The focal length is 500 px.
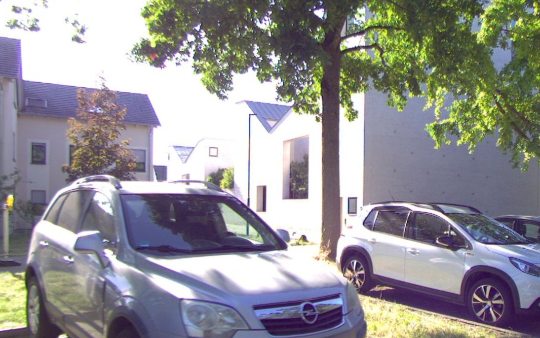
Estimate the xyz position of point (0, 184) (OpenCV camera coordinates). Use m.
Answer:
(-11.59, 0.73, 23.19)

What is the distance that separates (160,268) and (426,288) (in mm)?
4785

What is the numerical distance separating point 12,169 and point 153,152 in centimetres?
952

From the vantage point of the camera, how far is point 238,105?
48156 millimetres

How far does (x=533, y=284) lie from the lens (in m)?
5.83

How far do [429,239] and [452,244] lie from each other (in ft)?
1.31

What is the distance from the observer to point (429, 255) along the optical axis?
705cm

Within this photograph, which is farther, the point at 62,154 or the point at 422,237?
the point at 62,154

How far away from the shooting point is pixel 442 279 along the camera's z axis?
270 inches

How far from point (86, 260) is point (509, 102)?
17895 mm

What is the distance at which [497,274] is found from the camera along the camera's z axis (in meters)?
6.18

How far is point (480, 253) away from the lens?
641 centimetres

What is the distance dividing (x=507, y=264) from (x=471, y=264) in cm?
51

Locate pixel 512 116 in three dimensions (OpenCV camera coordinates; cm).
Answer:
(916, -190, 1834)

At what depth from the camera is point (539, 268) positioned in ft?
19.3

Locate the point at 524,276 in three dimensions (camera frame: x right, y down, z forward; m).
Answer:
(3.17, 1.29, 5.92)

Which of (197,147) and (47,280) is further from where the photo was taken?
(197,147)

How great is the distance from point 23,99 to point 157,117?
808 cm

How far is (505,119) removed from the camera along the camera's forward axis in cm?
1890

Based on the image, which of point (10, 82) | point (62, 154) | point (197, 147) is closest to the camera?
point (10, 82)

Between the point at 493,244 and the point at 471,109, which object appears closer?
the point at 493,244

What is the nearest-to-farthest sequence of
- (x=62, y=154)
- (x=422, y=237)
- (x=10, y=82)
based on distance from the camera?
(x=422, y=237)
(x=10, y=82)
(x=62, y=154)

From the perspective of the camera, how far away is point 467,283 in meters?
6.54
